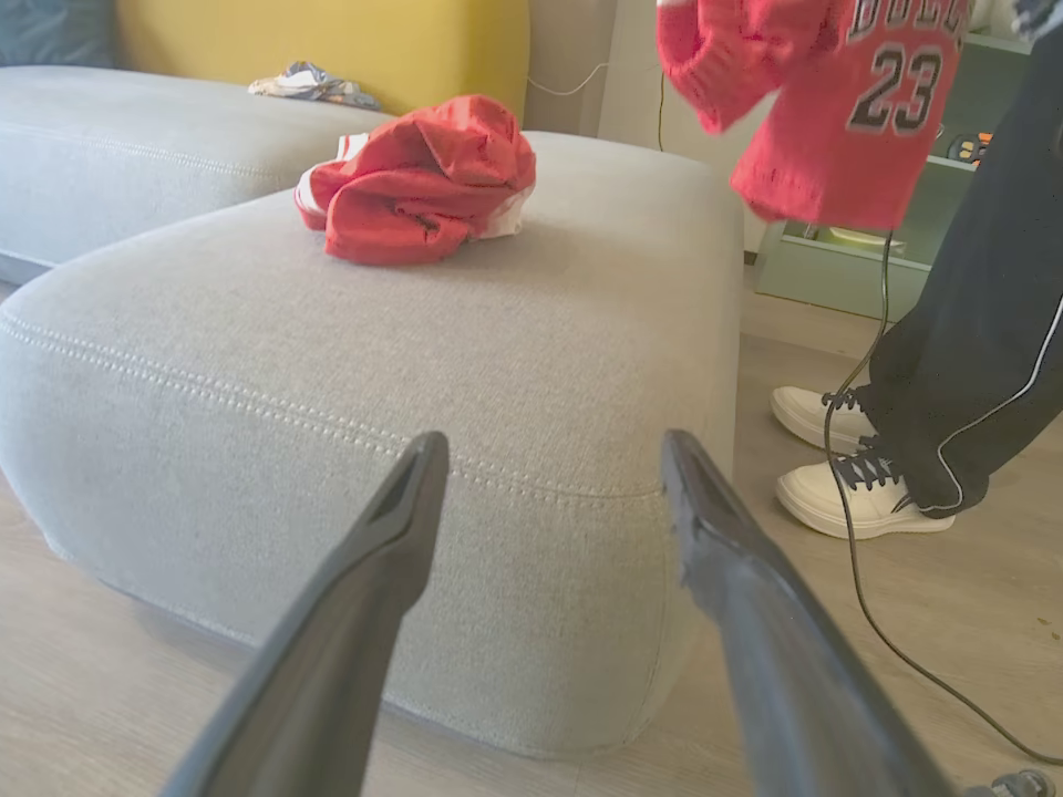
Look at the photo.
- What does the clothing at <423, 189> measure across? In millimetres, please. Tell me briefly.
- Around 102 millimeters across.
